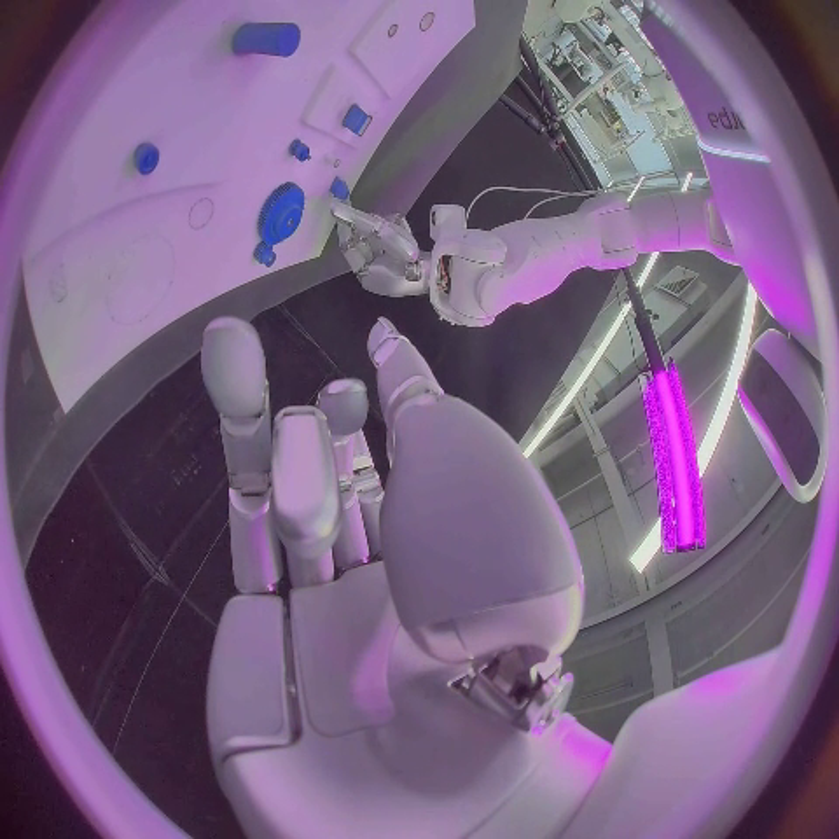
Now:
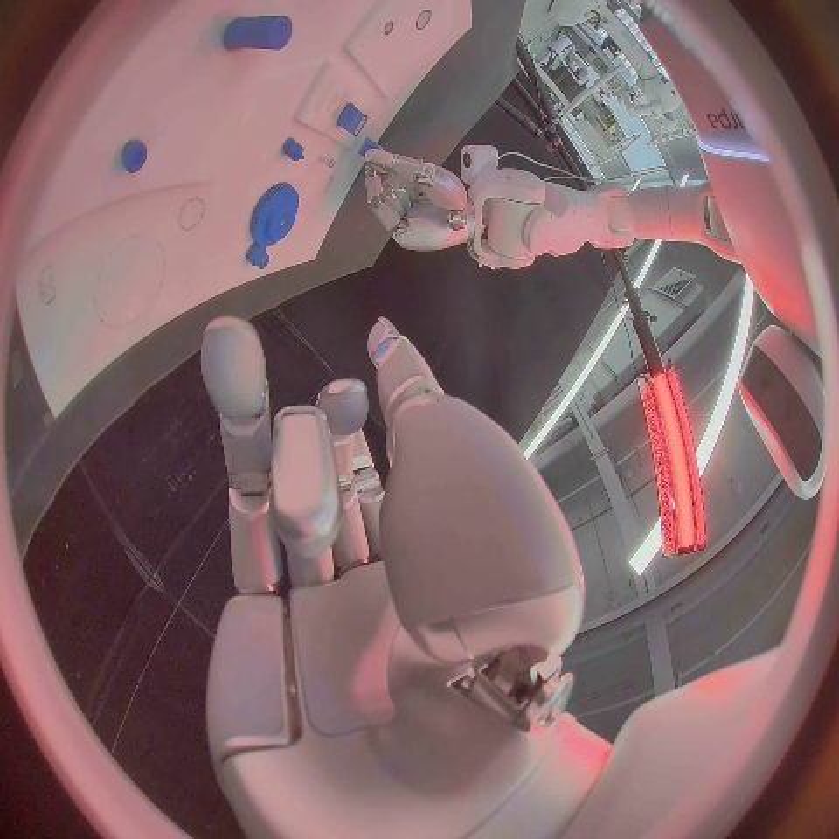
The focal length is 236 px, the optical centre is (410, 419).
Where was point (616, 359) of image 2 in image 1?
[618, 356]
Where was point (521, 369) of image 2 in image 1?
[523, 366]
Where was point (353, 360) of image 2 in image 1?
[357, 357]
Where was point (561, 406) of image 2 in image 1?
[563, 403]
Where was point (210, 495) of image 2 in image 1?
[215, 489]
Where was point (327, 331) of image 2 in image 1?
[331, 327]
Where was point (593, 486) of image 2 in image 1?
[595, 483]
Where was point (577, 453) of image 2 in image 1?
[580, 450]
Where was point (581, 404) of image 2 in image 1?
[583, 401]
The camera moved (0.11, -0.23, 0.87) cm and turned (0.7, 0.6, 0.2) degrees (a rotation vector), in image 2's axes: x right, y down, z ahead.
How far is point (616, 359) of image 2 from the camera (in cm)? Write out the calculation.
Match in image 1: (618, 356)
Lens distortion: too large to triangulate
Depth by eye ≈ 233.3 cm
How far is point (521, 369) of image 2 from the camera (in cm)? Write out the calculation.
Match in image 1: (523, 366)
Lens distortion: too large to triangulate
Depth by eye ≈ 118.2 cm
